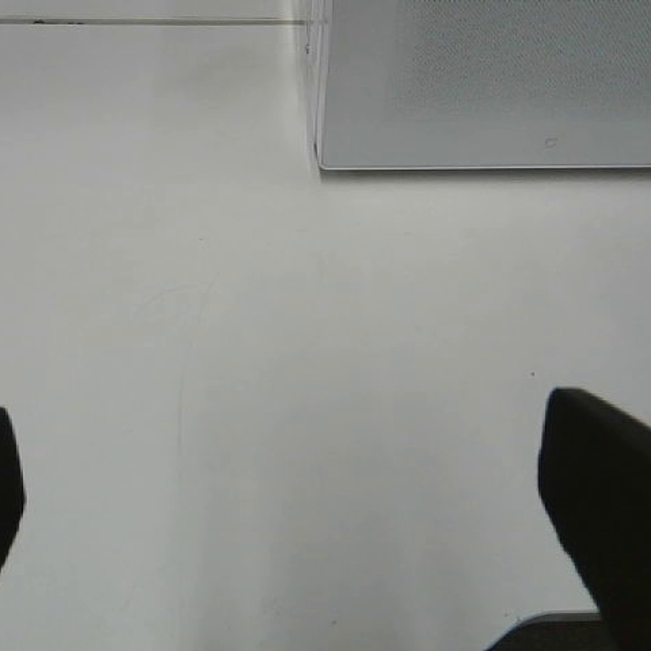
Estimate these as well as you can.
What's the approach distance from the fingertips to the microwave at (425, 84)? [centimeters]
The microwave at (425, 84): 39.3 centimeters.
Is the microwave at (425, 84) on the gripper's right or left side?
Right, no doubt.
